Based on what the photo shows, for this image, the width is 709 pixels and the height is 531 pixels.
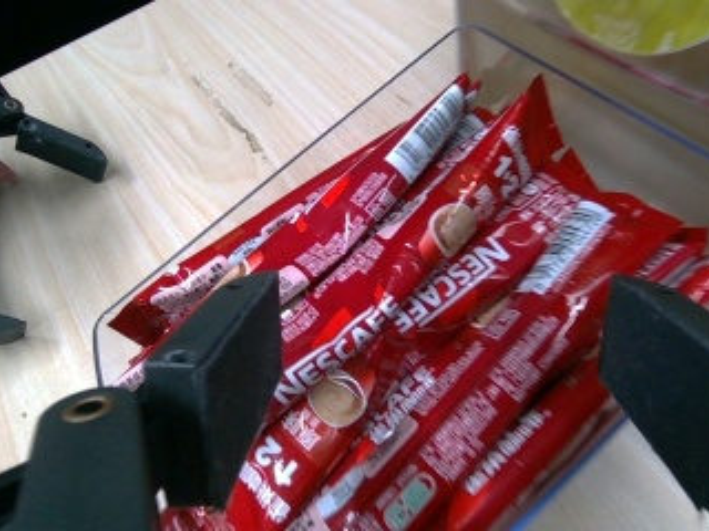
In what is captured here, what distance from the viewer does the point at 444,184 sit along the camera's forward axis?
0.14 meters

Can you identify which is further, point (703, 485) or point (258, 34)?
point (258, 34)

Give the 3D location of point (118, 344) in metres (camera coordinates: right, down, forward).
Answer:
(-0.105, 0.035, 0.224)

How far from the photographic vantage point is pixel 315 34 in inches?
12.58

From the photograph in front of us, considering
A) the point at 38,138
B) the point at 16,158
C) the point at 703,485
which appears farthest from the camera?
the point at 16,158

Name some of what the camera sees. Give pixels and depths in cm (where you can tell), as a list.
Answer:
- red coffee sticks [446, 321]: 13.2 cm
- clear tray [701, 175]

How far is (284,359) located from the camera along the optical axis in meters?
0.12

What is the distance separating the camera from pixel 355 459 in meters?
0.12

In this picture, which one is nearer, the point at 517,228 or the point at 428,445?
the point at 428,445

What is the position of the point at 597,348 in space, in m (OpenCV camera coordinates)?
(0.059, 0.020, 0.112)

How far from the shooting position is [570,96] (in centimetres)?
14.4

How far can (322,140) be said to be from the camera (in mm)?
267

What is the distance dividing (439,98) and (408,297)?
0.224ft

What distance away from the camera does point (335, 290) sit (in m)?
0.13

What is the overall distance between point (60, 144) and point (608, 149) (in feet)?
0.84

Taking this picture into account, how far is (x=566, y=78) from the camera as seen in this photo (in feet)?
0.46

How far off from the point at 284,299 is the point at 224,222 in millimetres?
121

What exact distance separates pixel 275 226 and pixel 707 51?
12.3 cm
